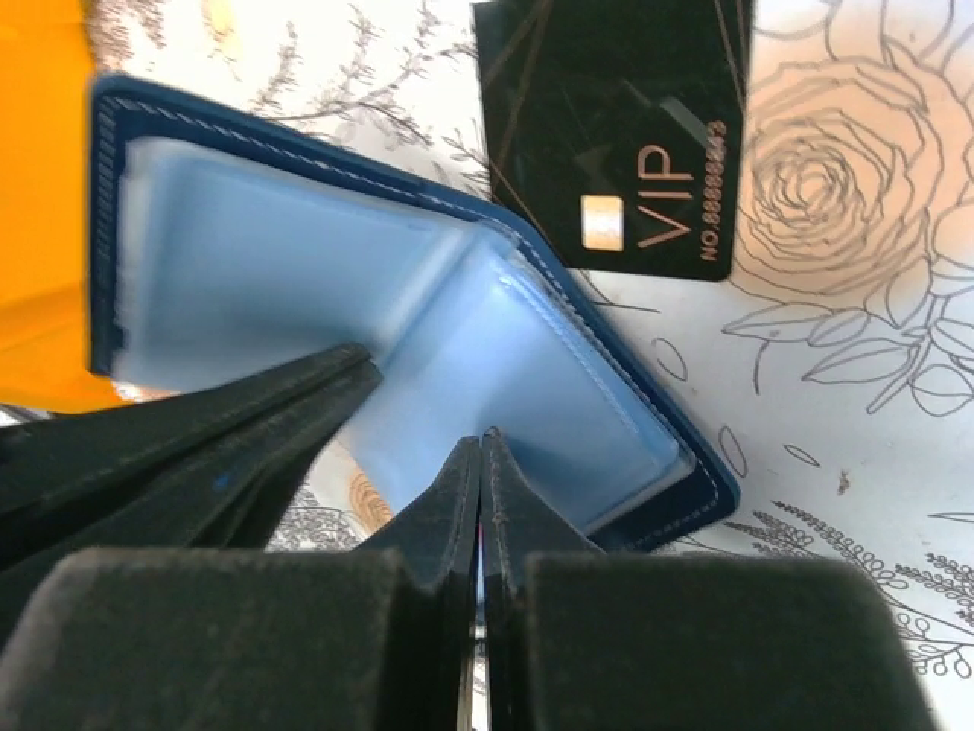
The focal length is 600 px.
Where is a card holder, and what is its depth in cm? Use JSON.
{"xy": [254, 247], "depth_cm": 12.3}
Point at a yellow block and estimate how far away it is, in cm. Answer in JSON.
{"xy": [46, 60], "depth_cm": 18.3}
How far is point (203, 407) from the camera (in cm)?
12.8
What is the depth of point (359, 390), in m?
0.153
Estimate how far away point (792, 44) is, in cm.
9.3
